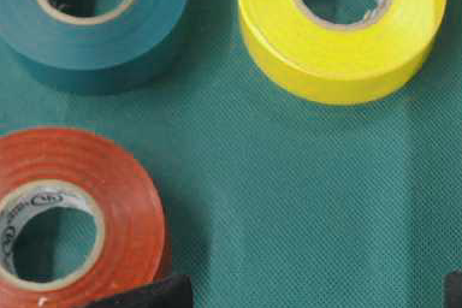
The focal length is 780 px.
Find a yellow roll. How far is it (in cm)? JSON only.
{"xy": [327, 63], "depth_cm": 26.5}
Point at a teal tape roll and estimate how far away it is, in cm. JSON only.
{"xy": [107, 53], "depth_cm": 26.2}
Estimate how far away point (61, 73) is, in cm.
26.3
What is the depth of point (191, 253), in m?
0.264
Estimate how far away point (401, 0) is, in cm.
27.3
